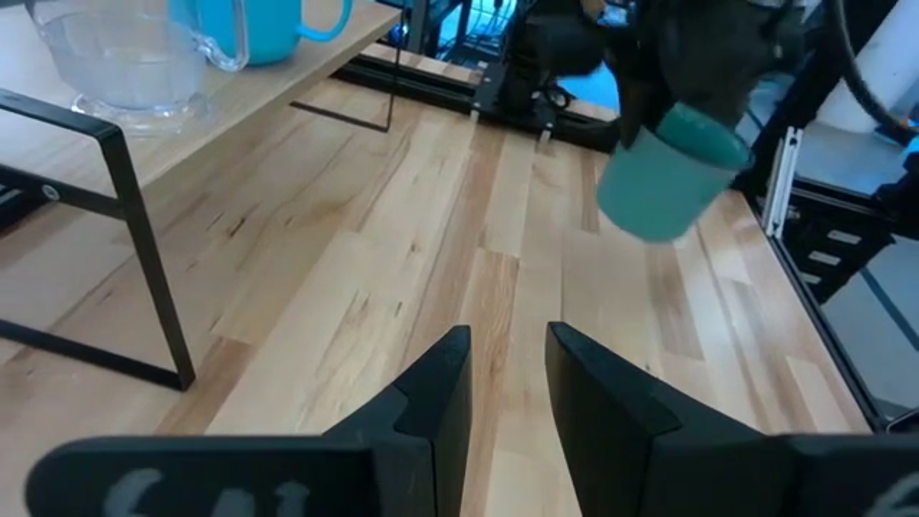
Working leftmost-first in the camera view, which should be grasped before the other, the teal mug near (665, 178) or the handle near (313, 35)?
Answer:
the handle
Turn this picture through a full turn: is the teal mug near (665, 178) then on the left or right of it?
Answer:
right
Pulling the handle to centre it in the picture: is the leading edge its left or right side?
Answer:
right
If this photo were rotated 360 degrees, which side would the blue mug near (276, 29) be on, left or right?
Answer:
left
